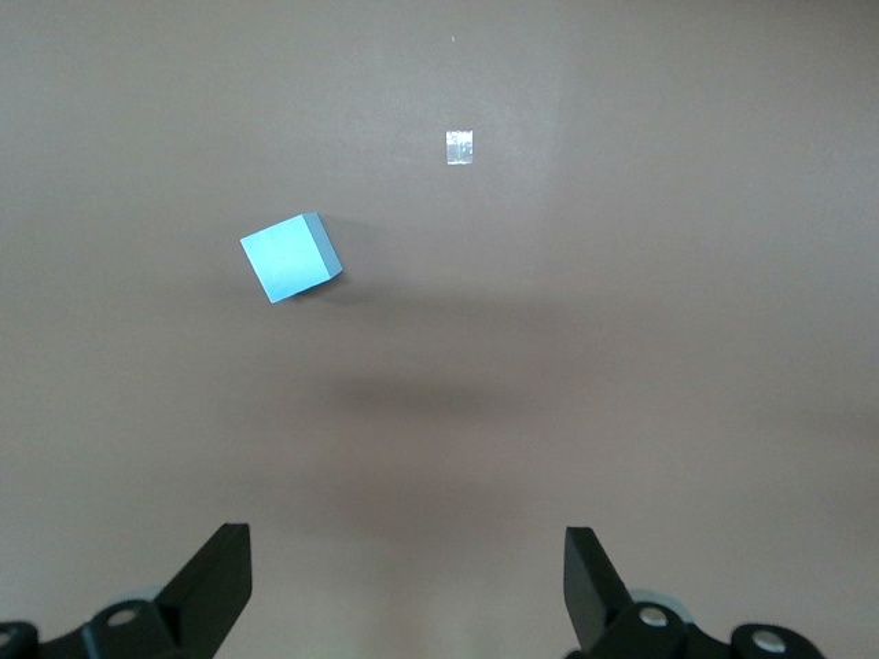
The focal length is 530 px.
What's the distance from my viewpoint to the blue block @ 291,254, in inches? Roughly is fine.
18in
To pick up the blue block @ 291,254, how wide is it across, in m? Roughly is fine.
0.07m
